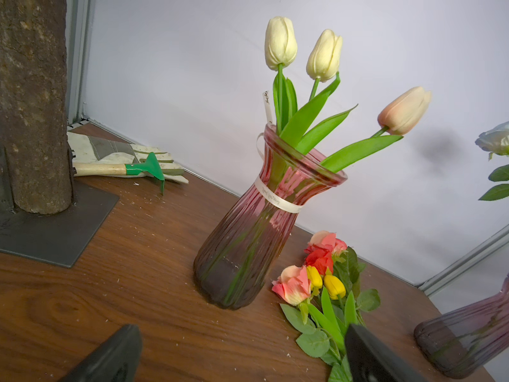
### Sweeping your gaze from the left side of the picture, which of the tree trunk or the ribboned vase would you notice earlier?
the tree trunk

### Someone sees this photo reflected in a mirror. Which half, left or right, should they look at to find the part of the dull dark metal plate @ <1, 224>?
right

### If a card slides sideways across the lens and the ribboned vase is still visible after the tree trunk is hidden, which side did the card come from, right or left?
left

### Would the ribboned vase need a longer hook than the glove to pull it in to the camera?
no

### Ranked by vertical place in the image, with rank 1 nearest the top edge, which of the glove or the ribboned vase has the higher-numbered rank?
the ribboned vase

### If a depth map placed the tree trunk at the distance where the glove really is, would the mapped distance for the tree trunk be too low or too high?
too high

